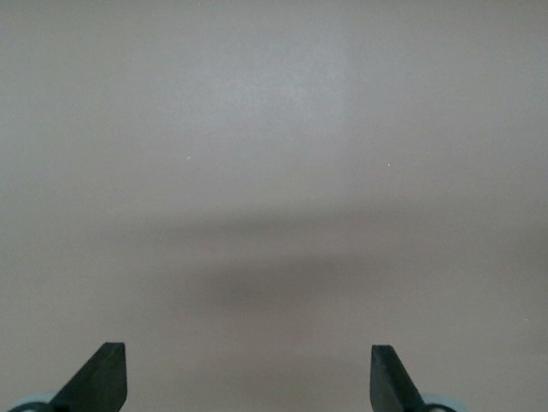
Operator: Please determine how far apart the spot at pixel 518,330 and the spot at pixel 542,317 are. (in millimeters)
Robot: About 39 mm
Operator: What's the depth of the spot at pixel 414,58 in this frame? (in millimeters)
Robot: About 546 mm
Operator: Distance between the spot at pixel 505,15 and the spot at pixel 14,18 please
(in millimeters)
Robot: About 645 mm
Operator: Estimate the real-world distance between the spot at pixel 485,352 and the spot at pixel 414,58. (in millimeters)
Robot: About 435 mm
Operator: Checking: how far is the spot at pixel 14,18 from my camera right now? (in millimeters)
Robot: About 534 mm
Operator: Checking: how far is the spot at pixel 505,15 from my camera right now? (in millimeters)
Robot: About 538 mm
